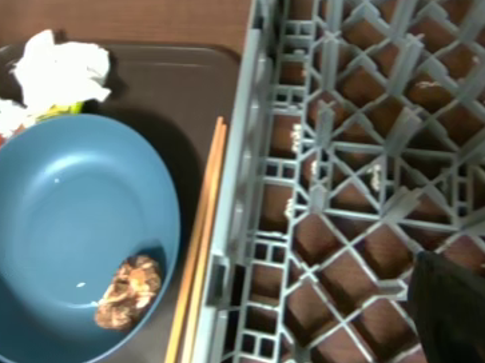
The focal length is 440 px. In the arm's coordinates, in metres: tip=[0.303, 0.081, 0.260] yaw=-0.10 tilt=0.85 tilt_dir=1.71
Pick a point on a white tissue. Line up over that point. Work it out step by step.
White tissue: pixel (62, 70)
Spot straight below the gripper: (277, 305)
Offset right in the image: about -0.196 m
Offset up in the image: about 0.218 m
Image right, in the arm's axes = (cos(yaw), sin(yaw)) = (cos(-0.10), sin(-0.10)) = (0.995, -0.100)
Image up, in the arm's axes = (-sin(yaw), cos(yaw)) = (0.100, 0.995)
Move = offset right * image right + offset up * image up = -0.196 * (0.995, -0.100) + 0.218 * (0.100, 0.995) = (-0.173, 0.237) m
Target = tip + move = (0.303, 0.081) + (-0.173, 0.237) = (0.130, 0.318) m
Length of the move = sqrt((-0.173)^2 + 0.237^2) = 0.293 m
Lined up already (within 0.02 m)? 0.293 >= 0.02, so no
